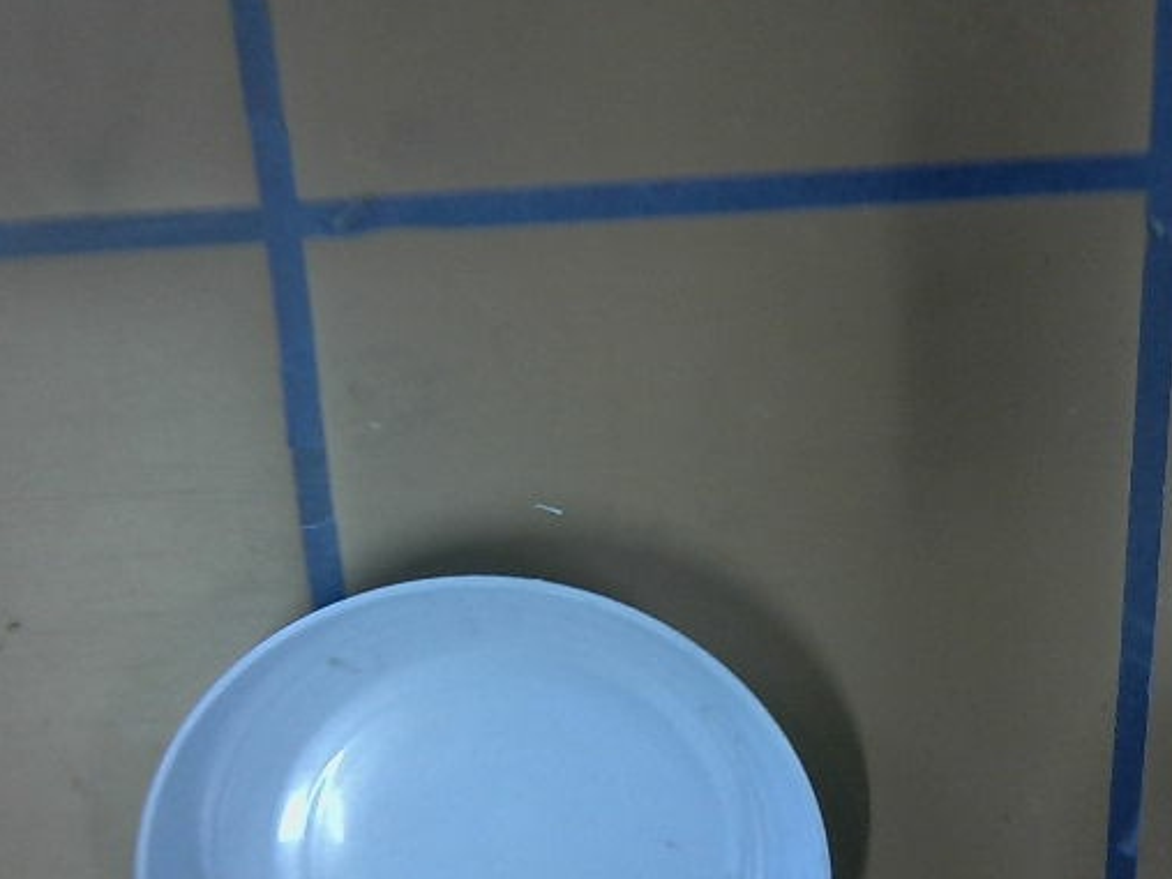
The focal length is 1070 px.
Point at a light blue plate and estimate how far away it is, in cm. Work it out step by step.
Pixel: (515, 753)
Opposite edges: (141, 829), (822, 829)
Size in the image = 822 - 141 = 681 px
Actual size ≈ 19.6 cm
Distance from the camera = focal length · actual size / size in the image = 1070 · 19.6 / 681 = 30.8 cm
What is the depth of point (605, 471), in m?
0.303
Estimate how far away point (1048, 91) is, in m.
0.279
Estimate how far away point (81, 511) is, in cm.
30.4
